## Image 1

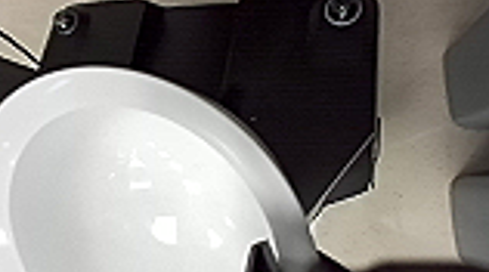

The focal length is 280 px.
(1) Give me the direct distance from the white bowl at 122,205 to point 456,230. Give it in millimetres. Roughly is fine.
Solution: 690mm
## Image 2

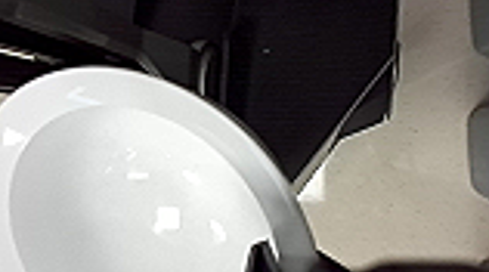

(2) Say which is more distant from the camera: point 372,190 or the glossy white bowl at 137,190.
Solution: Point 372,190
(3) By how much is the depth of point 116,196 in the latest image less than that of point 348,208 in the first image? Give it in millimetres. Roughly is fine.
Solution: 499mm
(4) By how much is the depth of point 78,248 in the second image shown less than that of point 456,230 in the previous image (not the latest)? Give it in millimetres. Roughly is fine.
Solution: 428mm
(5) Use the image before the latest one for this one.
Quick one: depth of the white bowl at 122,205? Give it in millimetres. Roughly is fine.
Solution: 168mm
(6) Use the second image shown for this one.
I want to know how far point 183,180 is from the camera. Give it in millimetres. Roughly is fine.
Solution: 154mm
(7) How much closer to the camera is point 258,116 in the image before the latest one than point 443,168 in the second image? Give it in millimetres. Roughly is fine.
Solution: 207mm
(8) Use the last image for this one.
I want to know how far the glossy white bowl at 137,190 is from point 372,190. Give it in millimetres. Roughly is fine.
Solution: 631mm
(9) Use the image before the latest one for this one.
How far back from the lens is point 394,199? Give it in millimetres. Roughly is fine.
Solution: 641mm
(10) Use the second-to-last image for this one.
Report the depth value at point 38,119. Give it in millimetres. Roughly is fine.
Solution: 156mm
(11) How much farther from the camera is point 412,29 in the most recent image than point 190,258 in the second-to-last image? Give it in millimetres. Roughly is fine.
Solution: 461mm
